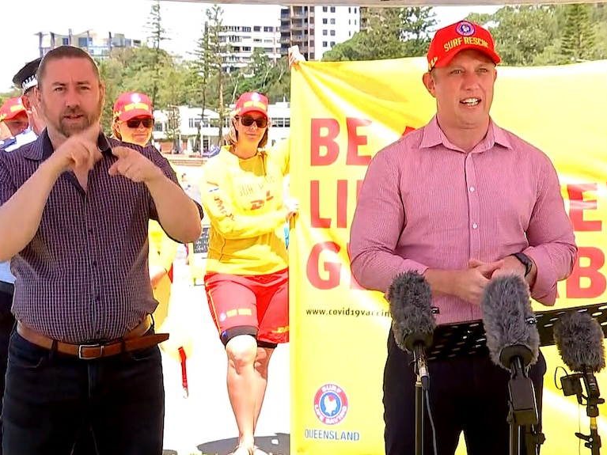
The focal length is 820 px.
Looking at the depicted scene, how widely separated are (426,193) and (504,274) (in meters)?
0.65

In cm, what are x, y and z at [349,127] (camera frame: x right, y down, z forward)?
(23, -51, 420)

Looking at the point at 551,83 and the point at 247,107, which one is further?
the point at 247,107

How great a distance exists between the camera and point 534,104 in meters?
4.05

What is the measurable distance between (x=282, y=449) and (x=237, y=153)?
1.80 meters

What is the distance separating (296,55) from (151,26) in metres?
19.1

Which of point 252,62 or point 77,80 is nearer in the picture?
point 77,80

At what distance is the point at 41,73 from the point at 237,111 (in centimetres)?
248

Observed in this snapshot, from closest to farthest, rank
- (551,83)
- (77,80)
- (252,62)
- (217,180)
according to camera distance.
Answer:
(77,80) < (551,83) < (217,180) < (252,62)

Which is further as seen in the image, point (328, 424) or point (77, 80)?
point (328, 424)

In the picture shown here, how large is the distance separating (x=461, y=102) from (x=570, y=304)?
74.3 inches

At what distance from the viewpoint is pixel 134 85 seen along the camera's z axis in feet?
65.1

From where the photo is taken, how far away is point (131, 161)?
7.88ft

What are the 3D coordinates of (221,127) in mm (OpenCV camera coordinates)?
(-1881, -2297, 18824)

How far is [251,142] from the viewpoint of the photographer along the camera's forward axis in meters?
4.93

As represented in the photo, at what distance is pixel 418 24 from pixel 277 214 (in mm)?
15907

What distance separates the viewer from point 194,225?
267cm

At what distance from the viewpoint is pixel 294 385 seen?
4297 mm

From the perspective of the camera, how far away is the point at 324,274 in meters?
4.26

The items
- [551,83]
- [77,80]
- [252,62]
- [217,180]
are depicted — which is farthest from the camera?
[252,62]

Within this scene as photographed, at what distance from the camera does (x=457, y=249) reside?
8.37 ft

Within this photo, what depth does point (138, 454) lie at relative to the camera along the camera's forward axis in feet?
8.86

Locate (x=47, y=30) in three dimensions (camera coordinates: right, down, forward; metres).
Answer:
(-6.79, -5.23, 21.86)
